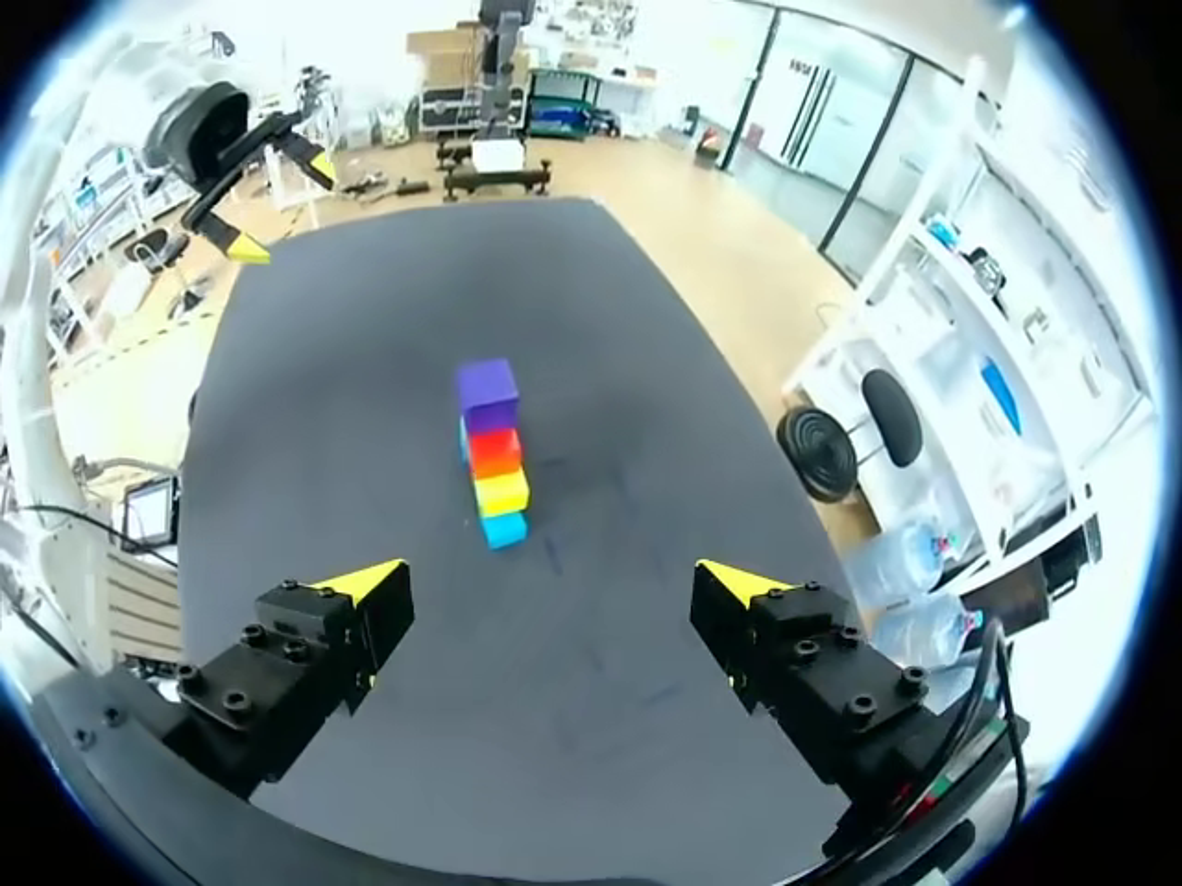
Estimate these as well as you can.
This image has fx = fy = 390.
Edge to edge, the purple cube @ x=486, y=383 spans 0.034 meters.
Between the yellow cube @ x=503, y=493 and the purple cube @ x=486, y=383, the distance is 0.070 meters.
The z-distance from the camera to the yellow cube @ x=503, y=493 is 0.243 meters.
The depth at the purple cube @ x=486, y=383 is 0.233 meters.
